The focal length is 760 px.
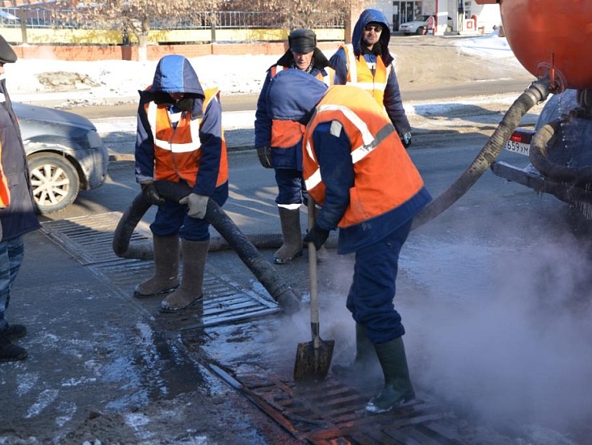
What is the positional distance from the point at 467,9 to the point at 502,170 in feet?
146

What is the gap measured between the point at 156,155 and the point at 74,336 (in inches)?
52.6

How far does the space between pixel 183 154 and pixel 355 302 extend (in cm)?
179

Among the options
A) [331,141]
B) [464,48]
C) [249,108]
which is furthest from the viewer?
[464,48]

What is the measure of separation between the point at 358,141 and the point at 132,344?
6.78 ft

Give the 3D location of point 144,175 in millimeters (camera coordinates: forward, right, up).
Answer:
(5248, -1046, 322)

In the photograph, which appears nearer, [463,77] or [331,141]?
[331,141]

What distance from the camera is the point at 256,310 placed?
5.32 meters

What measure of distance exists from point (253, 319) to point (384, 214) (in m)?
1.73

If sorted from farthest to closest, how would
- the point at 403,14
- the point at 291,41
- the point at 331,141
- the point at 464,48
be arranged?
1. the point at 403,14
2. the point at 464,48
3. the point at 291,41
4. the point at 331,141

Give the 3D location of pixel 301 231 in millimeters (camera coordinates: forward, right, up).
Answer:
(7168, 53, -88)

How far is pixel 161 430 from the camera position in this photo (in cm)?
367

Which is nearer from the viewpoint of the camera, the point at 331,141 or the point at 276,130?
the point at 331,141

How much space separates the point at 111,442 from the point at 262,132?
331 centimetres

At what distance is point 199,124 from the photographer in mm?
5001

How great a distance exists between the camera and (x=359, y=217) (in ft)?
12.4

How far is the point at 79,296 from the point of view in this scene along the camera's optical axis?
221 inches

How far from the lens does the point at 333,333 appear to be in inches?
187

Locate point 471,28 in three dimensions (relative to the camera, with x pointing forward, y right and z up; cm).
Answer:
(4665, 1077, 1188)

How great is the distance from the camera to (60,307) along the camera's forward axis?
17.7 feet

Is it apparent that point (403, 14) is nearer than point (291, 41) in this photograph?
No

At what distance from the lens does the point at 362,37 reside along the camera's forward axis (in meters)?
6.35

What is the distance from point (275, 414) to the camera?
3.81 meters
